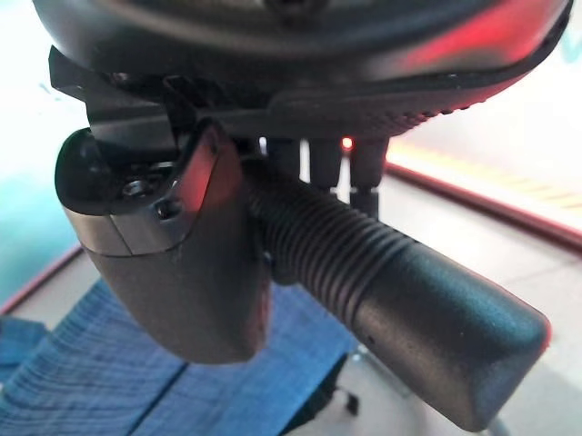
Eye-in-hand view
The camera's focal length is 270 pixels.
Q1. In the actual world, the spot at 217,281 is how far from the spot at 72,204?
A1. 1.4 inches

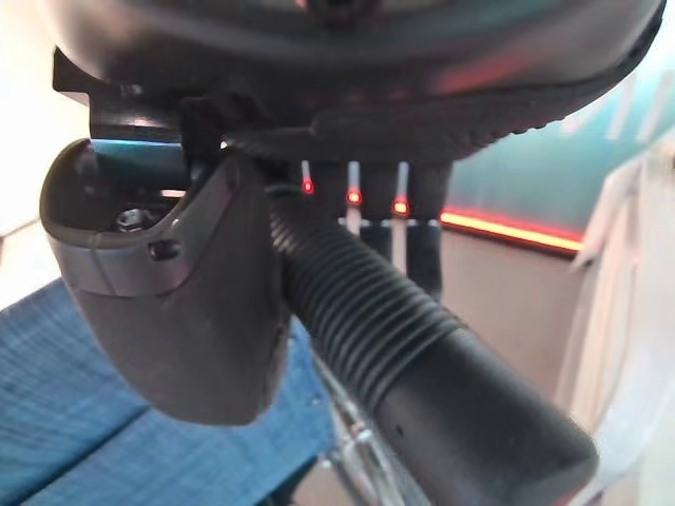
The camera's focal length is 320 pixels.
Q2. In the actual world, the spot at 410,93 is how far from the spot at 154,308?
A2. 2.4 inches

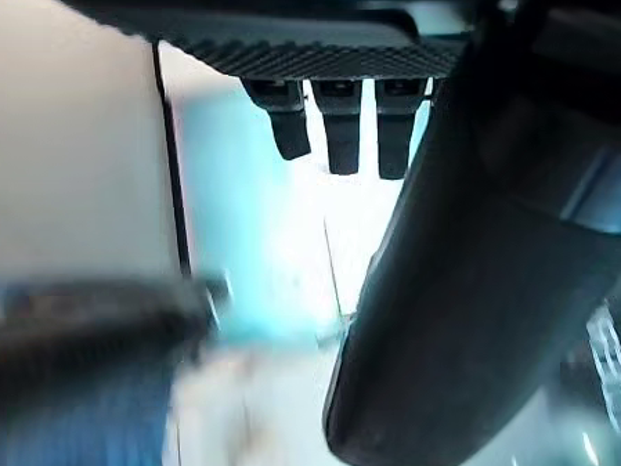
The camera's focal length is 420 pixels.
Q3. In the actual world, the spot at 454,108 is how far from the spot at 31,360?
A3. 4.2 inches

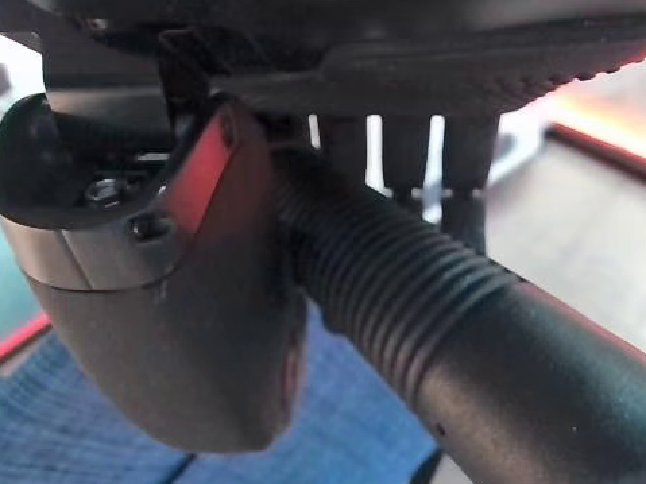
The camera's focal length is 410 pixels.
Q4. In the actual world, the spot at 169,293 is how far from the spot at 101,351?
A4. 0.7 inches

